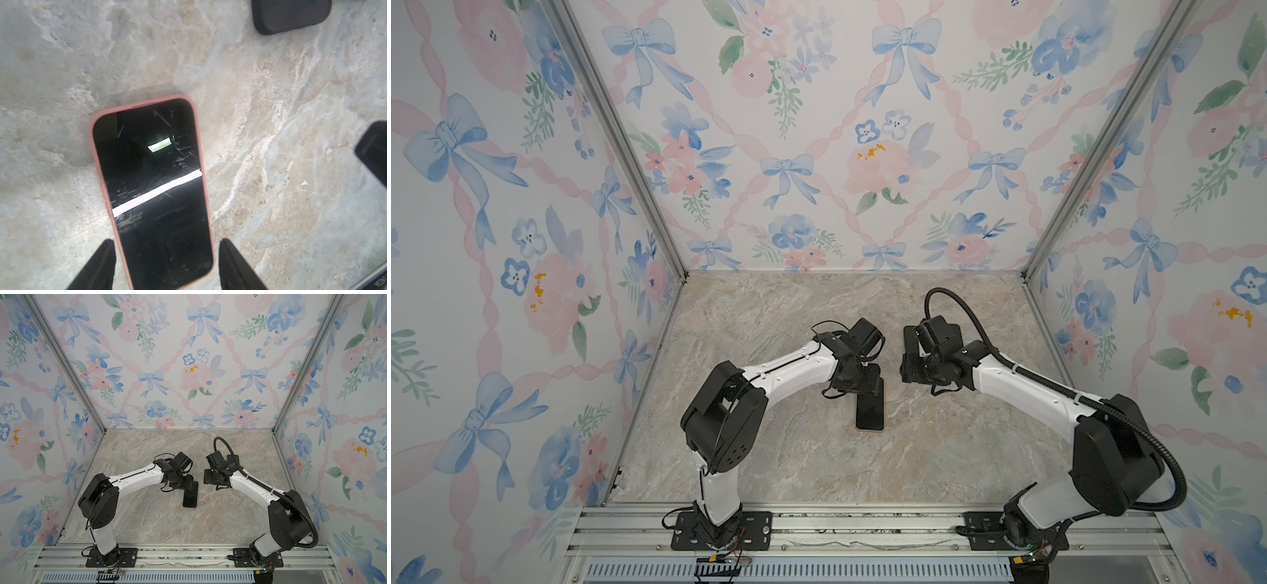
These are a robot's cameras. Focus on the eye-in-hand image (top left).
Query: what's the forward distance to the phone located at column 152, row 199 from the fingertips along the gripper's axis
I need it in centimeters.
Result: 5.2
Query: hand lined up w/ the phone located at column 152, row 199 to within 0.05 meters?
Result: yep
